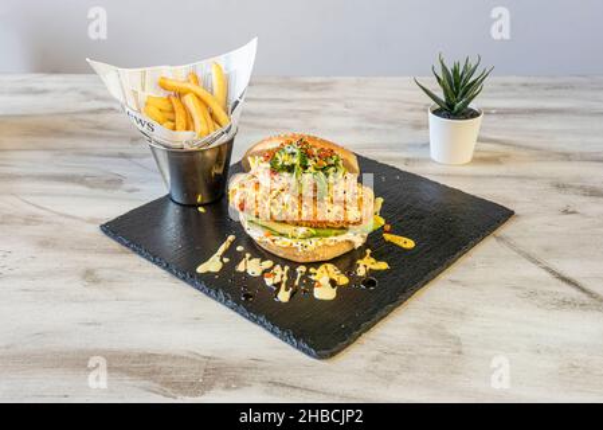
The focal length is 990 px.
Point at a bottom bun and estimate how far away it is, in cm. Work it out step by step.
Pixel: (308, 254)
Endpoints: (255, 242), (352, 249)
Size in pixels = √((352 − 255)² + (249 − 242)²) = 97 px
True size ≈ 8.4 cm
Distance from the camera = focal length × true size / size in pixels = 990 × 8.4 / 97 = 85.7 cm
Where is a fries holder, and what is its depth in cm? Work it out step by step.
Pixel: (195, 169)
Endpoints: (161, 175), (228, 164)
Size in pixels = √((228 − 161)² + (175 − 164)²) = 68 px
True size ≈ 6.5 cm
Distance from the camera = focal length × true size / size in pixels = 990 × 6.5 / 68 = 94.6 cm
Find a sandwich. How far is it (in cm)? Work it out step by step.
Pixel: (302, 198)
Endpoints: (235, 175), (378, 226)
Size in pixels = √((378 − 235)² + (226 − 175)²) = 152 px
True size ≈ 13.4 cm
Distance from the camera = focal length × true size / size in pixels = 990 × 13.4 / 152 = 87.3 cm
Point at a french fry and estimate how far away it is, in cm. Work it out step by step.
Pixel: (198, 93)
Endpoints: (161, 77), (228, 118)
Size in pixels = √((228 − 161)² + (118 − 77)²) = 79 px
True size ≈ 7.5 cm
Distance from the camera = focal length × true size / size in pixels = 990 × 7.5 / 79 = 94.0 cm
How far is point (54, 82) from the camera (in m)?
1.28
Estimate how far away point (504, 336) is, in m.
0.78
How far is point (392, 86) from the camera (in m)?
1.27
